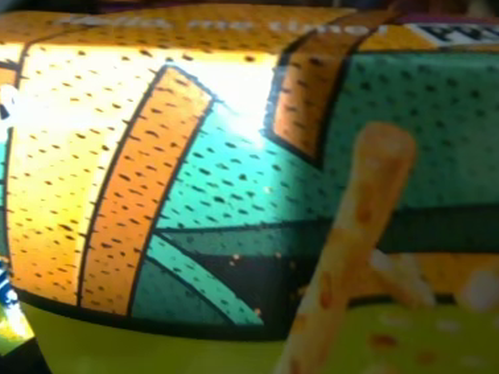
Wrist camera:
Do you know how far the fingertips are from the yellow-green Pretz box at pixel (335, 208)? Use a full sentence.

From the end effector fingertips to the yellow-green Pretz box at pixel (335, 208) it is 5.6 centimeters.

